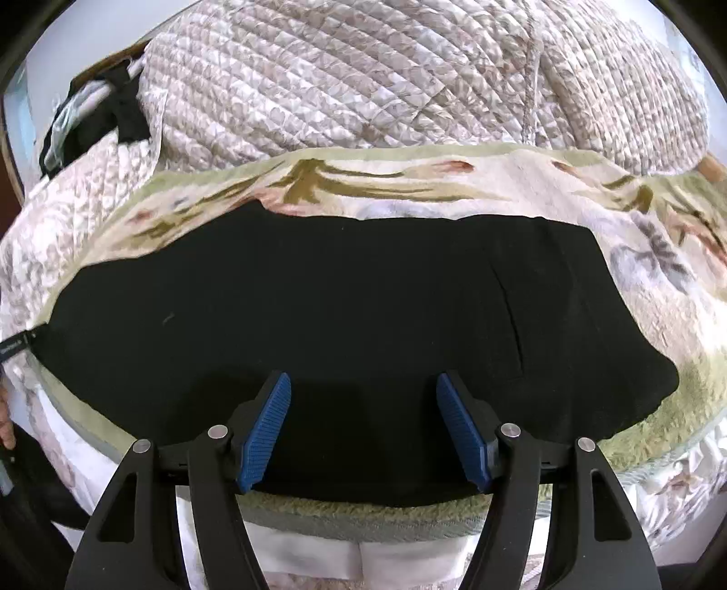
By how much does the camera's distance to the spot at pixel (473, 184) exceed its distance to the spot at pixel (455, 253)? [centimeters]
10.8
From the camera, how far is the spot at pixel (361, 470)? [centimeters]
10.1
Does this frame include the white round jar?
Nope.
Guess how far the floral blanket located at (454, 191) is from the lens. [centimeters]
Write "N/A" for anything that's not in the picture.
27.3
